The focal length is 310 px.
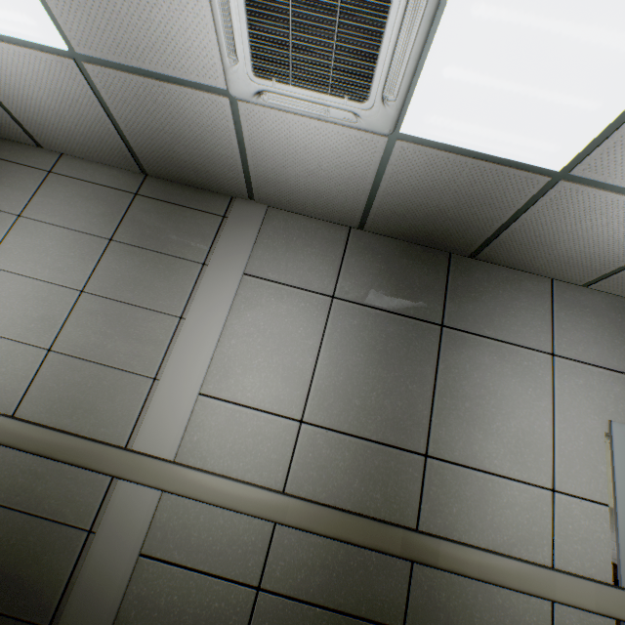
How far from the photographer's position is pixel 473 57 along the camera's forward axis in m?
1.41

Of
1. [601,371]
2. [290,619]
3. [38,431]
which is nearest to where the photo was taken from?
[290,619]

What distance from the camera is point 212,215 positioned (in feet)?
9.05

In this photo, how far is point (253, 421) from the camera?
7.32 ft

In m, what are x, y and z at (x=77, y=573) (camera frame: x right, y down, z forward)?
(-1.42, 1.58, 1.89)

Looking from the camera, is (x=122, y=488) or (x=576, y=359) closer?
(x=122, y=488)

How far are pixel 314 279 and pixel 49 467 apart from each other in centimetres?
225

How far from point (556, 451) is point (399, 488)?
121 cm

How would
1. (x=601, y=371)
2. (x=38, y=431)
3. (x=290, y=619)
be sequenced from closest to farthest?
(x=290, y=619) → (x=38, y=431) → (x=601, y=371)

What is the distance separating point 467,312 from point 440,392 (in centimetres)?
72

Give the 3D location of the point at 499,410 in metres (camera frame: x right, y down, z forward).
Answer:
(1.41, 0.74, 2.36)

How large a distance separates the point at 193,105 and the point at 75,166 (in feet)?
5.27

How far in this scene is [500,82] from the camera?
1474 millimetres

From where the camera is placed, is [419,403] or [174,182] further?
[174,182]

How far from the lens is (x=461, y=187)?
6.82 ft

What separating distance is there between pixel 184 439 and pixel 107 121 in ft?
7.91

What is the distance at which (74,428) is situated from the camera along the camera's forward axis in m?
2.14

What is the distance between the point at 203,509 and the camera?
2039mm

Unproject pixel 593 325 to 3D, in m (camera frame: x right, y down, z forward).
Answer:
(2.37, 0.11, 2.64)

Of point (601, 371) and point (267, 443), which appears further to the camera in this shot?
point (601, 371)

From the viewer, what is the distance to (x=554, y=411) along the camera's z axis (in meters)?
2.38

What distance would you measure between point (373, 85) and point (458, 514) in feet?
8.72

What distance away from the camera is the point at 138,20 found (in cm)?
162
